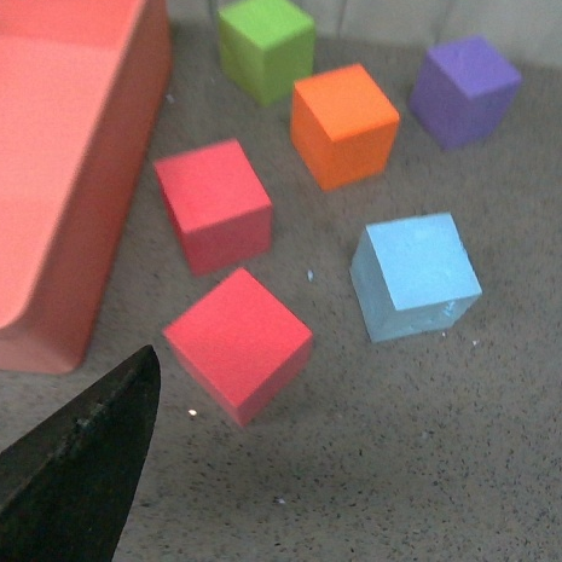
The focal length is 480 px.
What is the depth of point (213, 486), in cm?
28.0
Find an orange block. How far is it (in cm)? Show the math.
Position in the image: (343, 117)
Edge pixels: (326, 72), (363, 178)
Size in the image = sqrt((363 - 326)^2 + (178 - 72)^2) = 112 px
Physical size ≈ 8.7 cm
Depth = focal length * physical size / size in the image = 480 * 8.7 / 112 = 37.3 cm
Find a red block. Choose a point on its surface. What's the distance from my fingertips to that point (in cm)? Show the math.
Where the fingertips would meet: at (361, 366), depth ≈ 10.2 cm
Red block: at (218, 202), depth ≈ 30.4 cm
Ahead = object depth - fingertip depth = 30.4 - 10.2 = 20.2 cm
Right of the fingertips ≈ -7.0 cm
Down from the fingertips ≈ -6.7 cm
Distance = sqrt(ahead^2 + right^2 + down^2) = sqrt(20.2^2 + (-7.0)^2 + (-6.7)^2) = 22.4 cm
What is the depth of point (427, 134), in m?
0.439
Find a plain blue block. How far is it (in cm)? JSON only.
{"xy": [416, 284], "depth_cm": 29.1}
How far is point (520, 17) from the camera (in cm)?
46.3
